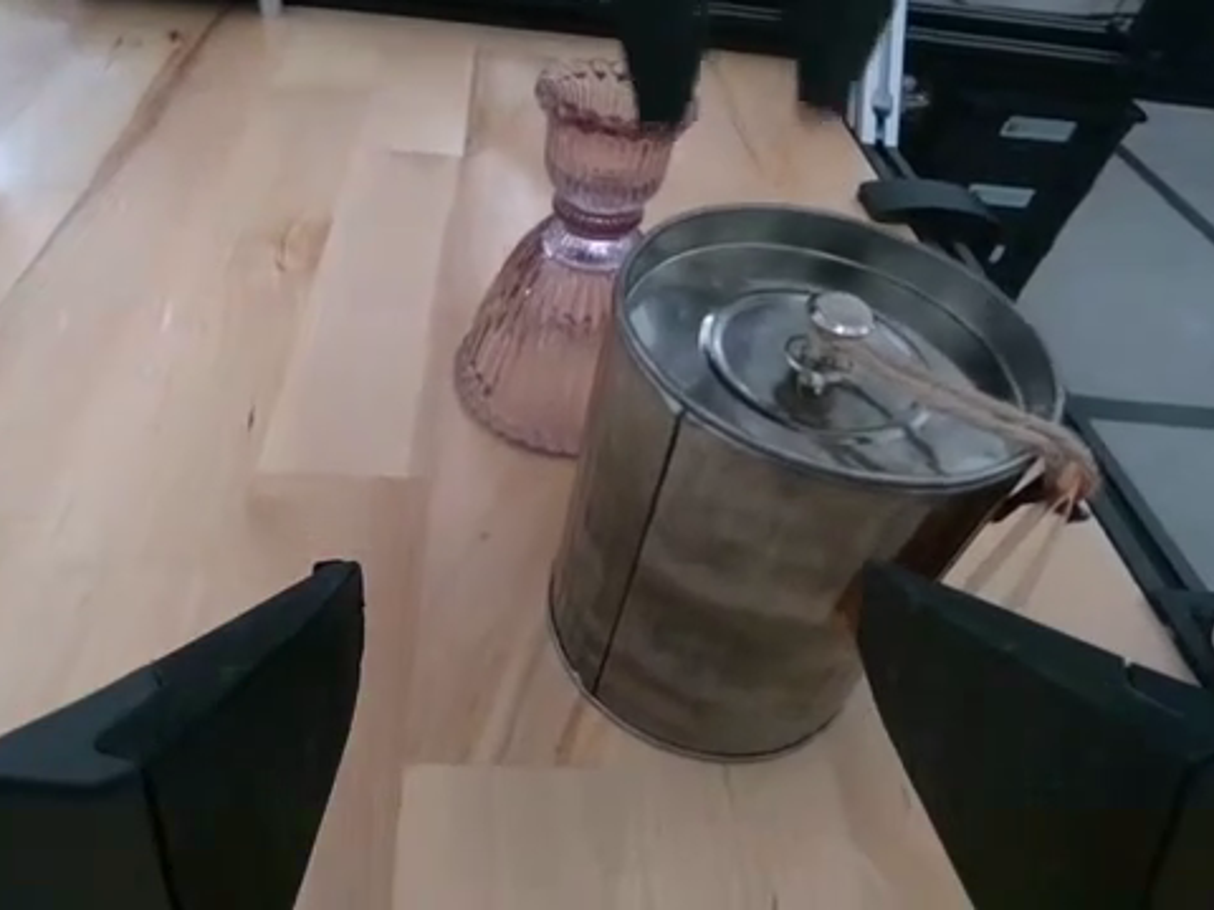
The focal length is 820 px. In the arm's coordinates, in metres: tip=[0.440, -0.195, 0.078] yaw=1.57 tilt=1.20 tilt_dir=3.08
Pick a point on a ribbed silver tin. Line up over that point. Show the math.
Ribbed silver tin: at (792, 481)
Spot straight below the gripper: (542, 851)
Error right in the picture ≈ 0.025 m
Error up in the picture ≈ 0.019 m
Picture right, in the arm's axes = (cos(yaw), sin(yaw)) = (cos(1.57), sin(1.57)) = (0.001, 1.000)
Picture up, in the arm's axes = (-sin(yaw), cos(yaw)) = (-1.000, 0.001)
Move = error right * picture right + error up * picture up = 0.025 * (0.001, 1.000) + 0.019 * (-1.000, 0.001) = (-0.019, 0.025) m
Goal = tip + move = (0.440, -0.195) + (-0.019, 0.025) = (0.421, -0.170) m
Length of the move = sqrt((-0.019)^2 + 0.025^2) = 0.031 m
Lined up before the move (within 0.02 m)? 0.031 >= 0.02, so no
